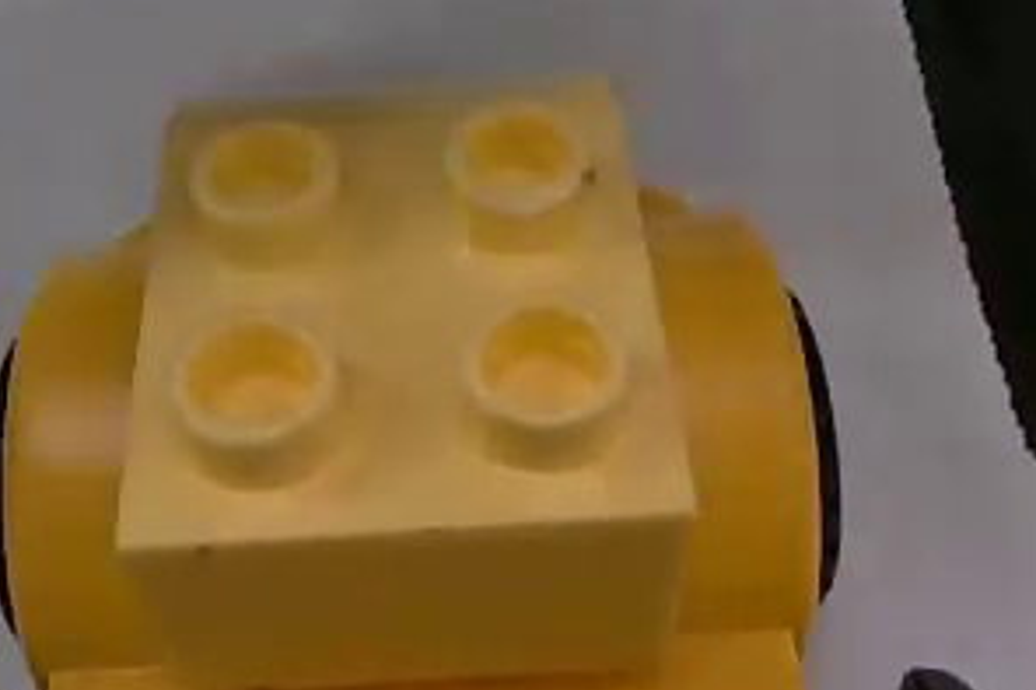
To fit around the block at (407, 460), the fingers should spread 3.2 cm.
